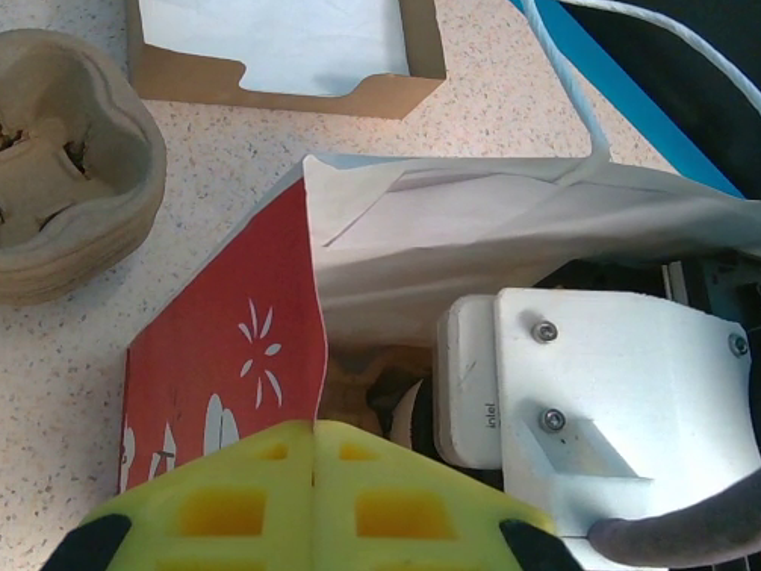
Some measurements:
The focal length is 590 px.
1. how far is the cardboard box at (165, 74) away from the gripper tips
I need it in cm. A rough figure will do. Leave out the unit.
30
